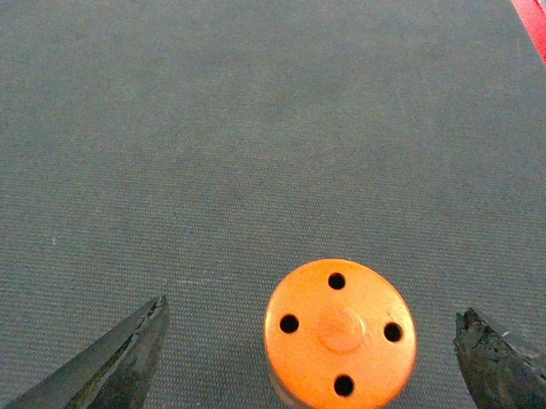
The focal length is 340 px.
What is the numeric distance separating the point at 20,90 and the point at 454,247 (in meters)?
0.352

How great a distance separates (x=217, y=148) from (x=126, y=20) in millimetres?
216

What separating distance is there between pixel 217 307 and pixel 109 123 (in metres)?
0.173

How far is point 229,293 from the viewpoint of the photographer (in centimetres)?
18.7

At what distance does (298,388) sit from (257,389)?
0.254 feet

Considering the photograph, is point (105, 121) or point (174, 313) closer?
point (174, 313)

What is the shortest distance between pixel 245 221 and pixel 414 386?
0.412 ft

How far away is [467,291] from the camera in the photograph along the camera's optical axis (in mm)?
188

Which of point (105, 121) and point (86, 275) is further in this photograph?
point (105, 121)

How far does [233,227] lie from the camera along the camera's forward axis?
0.210m

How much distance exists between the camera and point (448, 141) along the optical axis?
0.831ft

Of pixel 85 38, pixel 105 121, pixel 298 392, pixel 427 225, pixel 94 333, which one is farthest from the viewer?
pixel 85 38

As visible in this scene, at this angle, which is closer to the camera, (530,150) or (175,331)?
(175,331)

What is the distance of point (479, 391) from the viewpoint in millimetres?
87

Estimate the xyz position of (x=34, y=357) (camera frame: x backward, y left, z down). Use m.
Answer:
(-0.169, 0.120, 0.073)

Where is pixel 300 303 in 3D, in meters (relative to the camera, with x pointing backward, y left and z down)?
(-0.107, -0.007, 0.029)

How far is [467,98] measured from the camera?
28.2cm

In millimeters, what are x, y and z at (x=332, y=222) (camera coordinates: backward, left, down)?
(-212, -34, 7)

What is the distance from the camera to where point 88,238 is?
8.10 inches

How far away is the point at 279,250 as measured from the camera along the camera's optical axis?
20.1 centimetres

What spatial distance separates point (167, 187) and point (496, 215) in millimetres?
213

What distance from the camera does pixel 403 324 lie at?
103 millimetres

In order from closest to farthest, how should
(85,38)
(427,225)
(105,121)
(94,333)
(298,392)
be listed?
1. (298,392)
2. (94,333)
3. (427,225)
4. (105,121)
5. (85,38)
